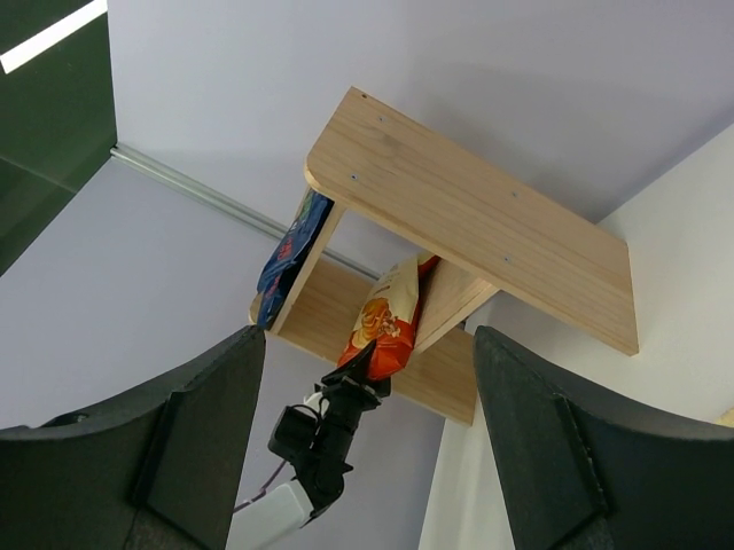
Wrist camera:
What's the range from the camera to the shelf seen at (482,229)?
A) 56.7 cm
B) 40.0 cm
A)
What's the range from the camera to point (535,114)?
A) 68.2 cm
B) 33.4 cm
A)
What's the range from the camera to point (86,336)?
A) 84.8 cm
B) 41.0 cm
A)
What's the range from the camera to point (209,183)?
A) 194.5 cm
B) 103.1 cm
B)
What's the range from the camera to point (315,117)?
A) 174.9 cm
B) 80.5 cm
B)
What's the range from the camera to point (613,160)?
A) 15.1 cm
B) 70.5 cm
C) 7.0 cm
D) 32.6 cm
B)
